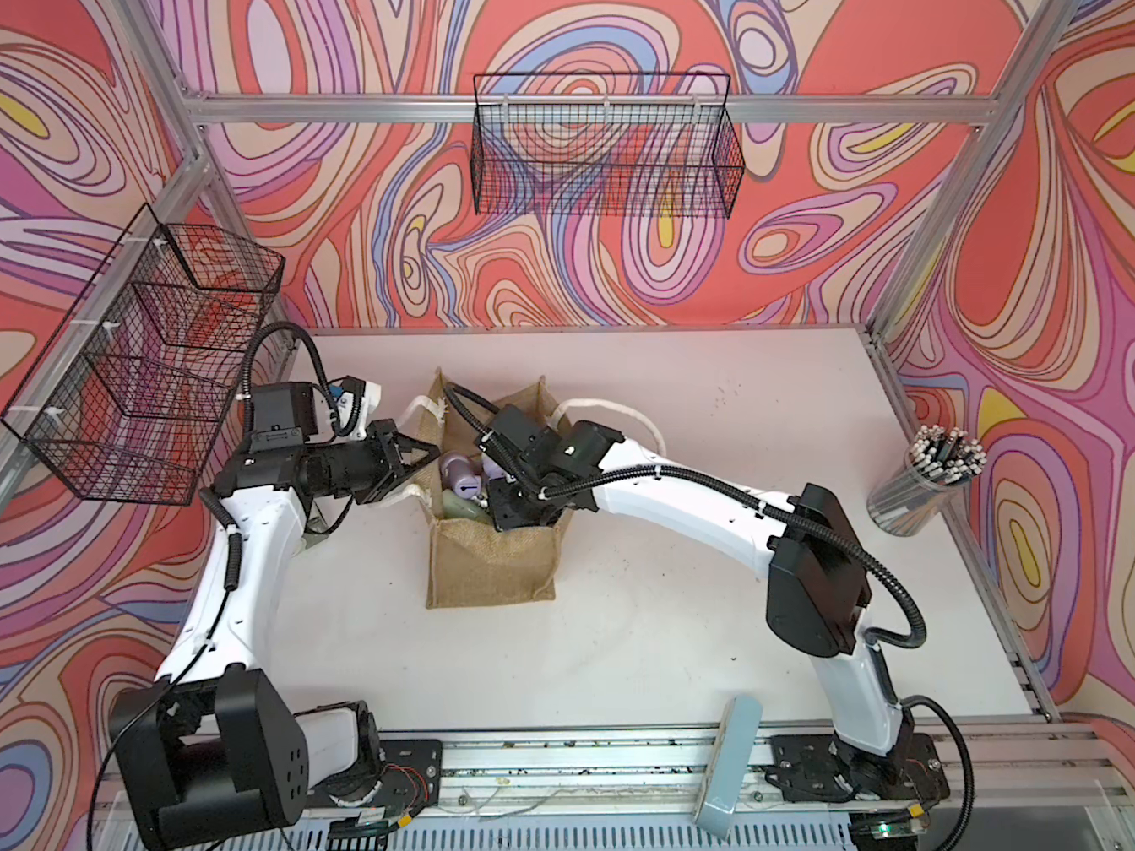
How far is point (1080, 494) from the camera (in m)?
0.787
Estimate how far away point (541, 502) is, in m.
0.623
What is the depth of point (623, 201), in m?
1.060
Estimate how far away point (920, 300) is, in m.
1.144
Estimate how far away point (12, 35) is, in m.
0.648
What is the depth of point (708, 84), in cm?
91.0
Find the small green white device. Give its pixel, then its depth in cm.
(306, 539), 92.2 cm
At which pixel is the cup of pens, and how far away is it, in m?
(938, 464), 0.823 m
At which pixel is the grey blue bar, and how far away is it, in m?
(737, 743), 0.732 m
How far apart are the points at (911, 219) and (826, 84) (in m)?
0.319
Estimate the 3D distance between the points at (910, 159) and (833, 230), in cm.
15.7
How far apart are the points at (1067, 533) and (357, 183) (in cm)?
114.9
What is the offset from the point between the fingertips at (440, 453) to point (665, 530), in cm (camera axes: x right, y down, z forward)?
25.1, 5.2, -20.0
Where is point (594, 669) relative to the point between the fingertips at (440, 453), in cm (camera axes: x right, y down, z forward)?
19.8, 29.8, 5.5
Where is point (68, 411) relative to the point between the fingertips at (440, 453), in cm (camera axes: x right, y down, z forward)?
-37.8, -5.7, -11.8
